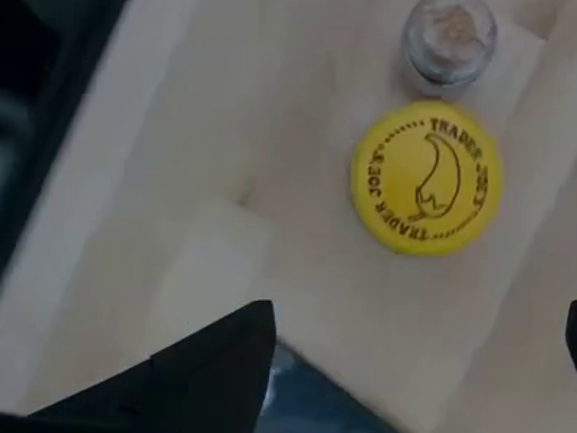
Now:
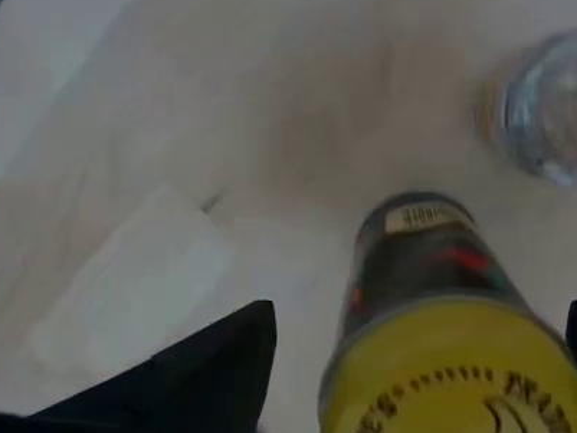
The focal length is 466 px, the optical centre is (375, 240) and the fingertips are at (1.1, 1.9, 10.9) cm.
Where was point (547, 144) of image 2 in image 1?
[433, 54]
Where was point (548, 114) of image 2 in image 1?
[425, 34]
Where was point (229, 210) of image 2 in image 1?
[256, 197]
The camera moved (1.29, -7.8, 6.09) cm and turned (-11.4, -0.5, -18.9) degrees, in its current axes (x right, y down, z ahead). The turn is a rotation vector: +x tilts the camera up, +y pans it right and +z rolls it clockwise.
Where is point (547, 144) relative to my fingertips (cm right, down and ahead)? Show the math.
In image 1: (433, 54)
Lens distortion: small
With the camera's turn undone = (433, 54) rotated by (11.4, 0.5, 18.9) degrees = (523, -29)
Parallax in y = -29 − 144 = -173 px
Pixels from centre = -29 − 240 = -269 px
Depth = (focal length × move down − pixels from centre × move ahead) ÷ parallax = (466 × (-7.8) − (-269) × 6.09) ÷ (-173) = (-3634.8 − (-1638.21)) ÷ (-173) = -1996.59 ÷ (-173) = 11.5 cm
Right of the camera = (x − centre x) × depth ÷ focal length = (547 − 375) × 11.5 ÷ 466 = 4.2 cm
Down from the camera = (y − centre y) × depth ÷ focal length = (144 − 240) × 11.5 ÷ 466 = -2.4 cm
From the fingertips = (right, down, depth) − fingertips = (4.2, -2.4, 11.5) − (1.1, 1.9, 10.9) = (3.1, -4.3, 0.6) cm
Between the fingers? no
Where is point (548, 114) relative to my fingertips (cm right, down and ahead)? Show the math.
In image 1: (425, 34)
Lens distortion: small
With the camera's turn undone = (425, 34) rotated by (11.4, 0.5, 18.9) degrees = (523, -55)
Parallax in y = -55 − 114 = -169 px
Pixels from centre = -55 − 240 = -295 px
Depth = (focal length × move down − pixels from centre × move ahead) ÷ parallax = (466 × (-7.8) − (-295) × 6.09) ÷ (-169) = (-3634.8 − (-1796.55)) ÷ (-169) = -1838.25 ÷ (-169) = 10.9 cm
Right of the camera = (x − centre x) × depth ÷ focal length = (548 − 375) × 10.9 ÷ 466 = 4.0 cm
Down from the camera = (y − centre y) × depth ÷ focal length = (114 − 240) × 10.9 ÷ 466 = -2.9 cm
From the fingertips = (right, down, depth) − fingertips = (4.0, -2.9, 10.9) − (1.1, 1.9, 10.9) = (2.9, -4.8, 0.0) cm
Between the fingers? no
